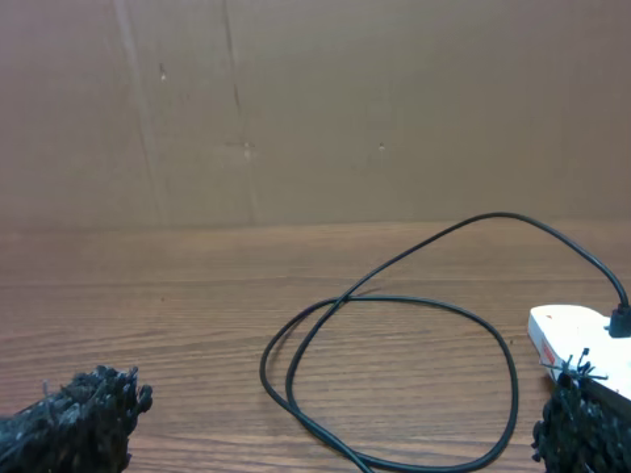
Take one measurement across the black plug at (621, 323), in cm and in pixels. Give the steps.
Physical span: about 2.3 cm
Opposite edges: (619, 336), (625, 304)
Apparent span = sqrt((625 - 619)^2 + (336 - 304)^2) = 33 px
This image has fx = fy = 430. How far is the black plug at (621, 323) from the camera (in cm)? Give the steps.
Distance from the camera = focal length * physical span / apparent span = 430 * 2.3 / 33 = 30.0 cm
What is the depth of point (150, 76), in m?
0.578
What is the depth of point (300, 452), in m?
0.291
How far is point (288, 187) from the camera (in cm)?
63.1
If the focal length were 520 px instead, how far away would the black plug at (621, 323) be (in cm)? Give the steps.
Distance from the camera = focal length * physical span / apparent span = 520 * 2.3 / 33 = 36.2 cm
